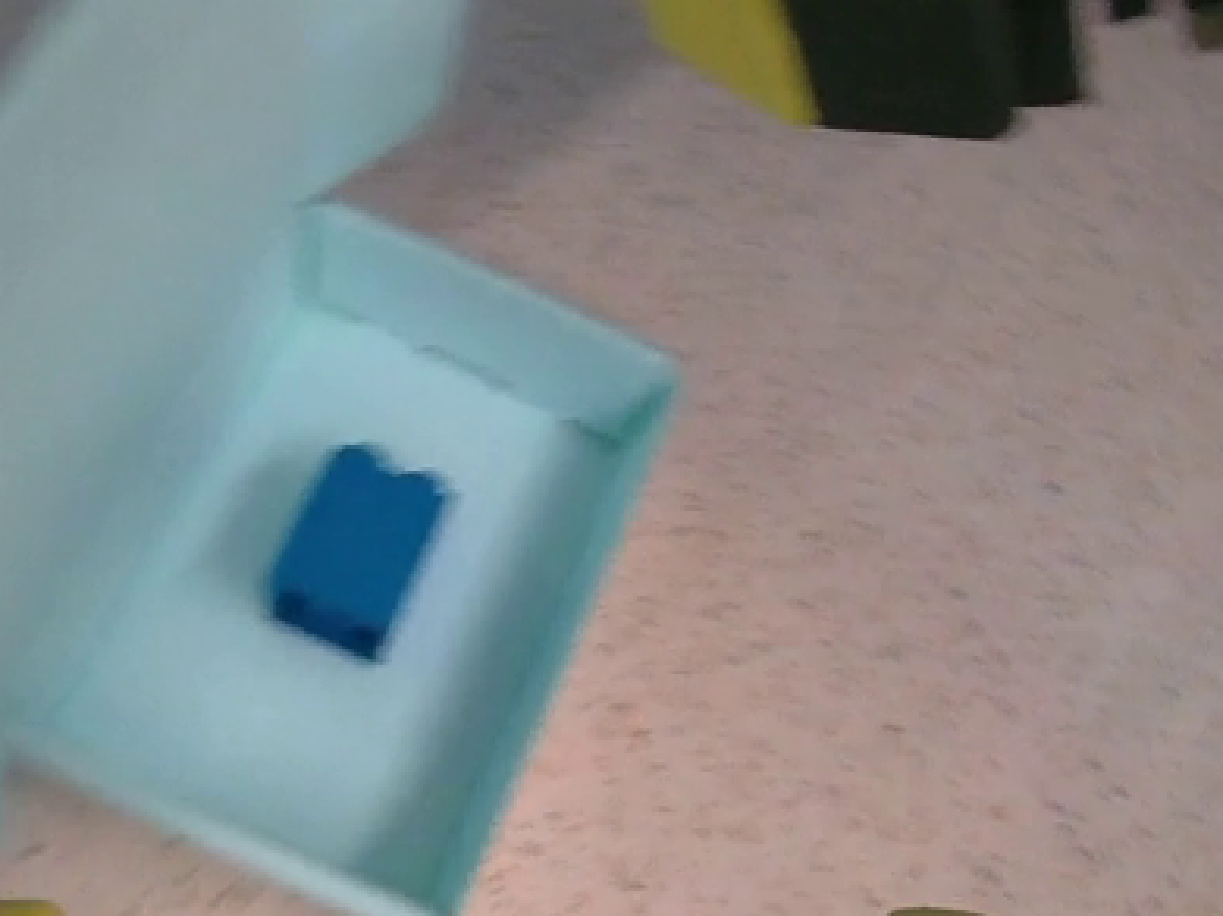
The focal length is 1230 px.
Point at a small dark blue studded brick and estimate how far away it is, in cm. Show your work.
Location: (352, 550)
Edges: (295, 522), (416, 574)
Span in pixels = √((416 − 295)² + (574 − 522)²) = 132 px
True span ≈ 3.1 cm
Distance from the camera = focal length × true span ÷ span in pixels = 1230 × 3.1 ÷ 132 = 28.9 cm
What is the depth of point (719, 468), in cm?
34.6
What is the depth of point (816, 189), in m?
0.390
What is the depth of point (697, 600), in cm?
33.0
